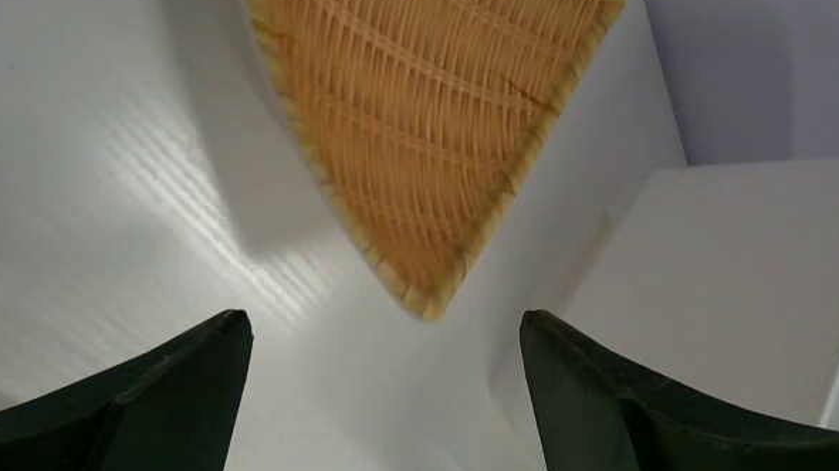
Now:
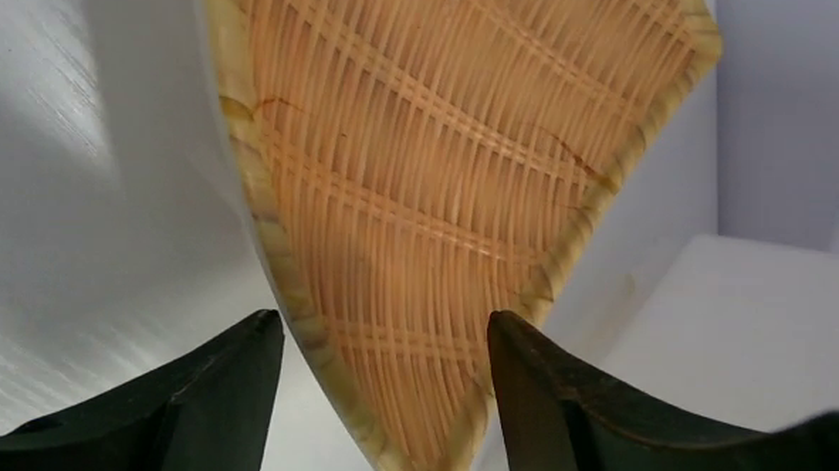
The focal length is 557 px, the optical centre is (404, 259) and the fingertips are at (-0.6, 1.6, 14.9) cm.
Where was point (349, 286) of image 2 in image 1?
[350, 169]
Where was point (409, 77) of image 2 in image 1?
[379, 33]
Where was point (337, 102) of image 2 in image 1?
[328, 47]
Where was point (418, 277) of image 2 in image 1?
[403, 173]
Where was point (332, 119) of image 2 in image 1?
[326, 57]
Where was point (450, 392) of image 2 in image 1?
[435, 249]
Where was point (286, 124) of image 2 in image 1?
[294, 53]
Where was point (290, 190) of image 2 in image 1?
[301, 97]
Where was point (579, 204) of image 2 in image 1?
[529, 125]
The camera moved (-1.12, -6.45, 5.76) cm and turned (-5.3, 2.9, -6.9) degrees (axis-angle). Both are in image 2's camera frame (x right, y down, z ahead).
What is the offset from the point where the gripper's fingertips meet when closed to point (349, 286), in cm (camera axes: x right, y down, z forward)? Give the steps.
Match in image 1: (350, 169)
Lens distortion: small
With the camera's turn undone = (350, 169) rotated by (5.3, -2.9, 6.9) degrees = (335, 107)
Parallax in y = 107 - 286 = -179 px
Pixels from centre = 107 - 259 = -152 px
Depth = (focal length · move down - pixels from centre · move ahead) / parallax = (557 · (-6.45) - (-152) · 5.76) / (-179) = (-3592.65 - (-875.52)) / (-179) = -2717.13 / (-179) = 15.2 cm
Right of the camera = (x - centre x) · depth / focal length = (349 - 404) · 15.2 / 557 = -1.5 cm
Down from the camera = (y - centre y) · depth / focal length = (286 - 259) · 15.2 / 557 = 0.7 cm
Offset = (right, down, depth) - fingertips = (-1.5, 0.7, 15.2) - (-0.6, 1.6, 14.9) = (-0.9, -0.9, 0.3) cm
If I closed now, would that point be between the fingertips? maybe
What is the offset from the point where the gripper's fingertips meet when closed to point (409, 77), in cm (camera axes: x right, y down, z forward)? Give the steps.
Match in image 1: (379, 33)
Lens distortion: small
With the camera's turn undone = (379, 33) rotated by (5.3, -2.9, 6.9) degrees = (381, -33)
Parallax in y = -33 - 77 = -110 px
Pixels from centre = -33 - 259 = -292 px
Depth = (focal length · move down - pixels from centre · move ahead) / parallax = (557 · (-6.45) - (-292) · 5.76) / (-110) = (-3592.65 - (-1681.92)) / (-110) = -1910.73 / (-110) = 17.4 cm
Right of the camera = (x - centre x) · depth / focal length = (409 - 404) · 17.4 / 557 = 0.2 cm
Down from the camera = (y - centre y) · depth / focal length = (77 - 259) · 17.4 / 557 = -5.7 cm
Offset = (right, down, depth) - fingertips = (0.2, -5.7, 17.4) - (-0.6, 1.6, 14.9) = (0.8, -7.3, 2.5) cm
If I closed now, would that point be between the fingertips? no
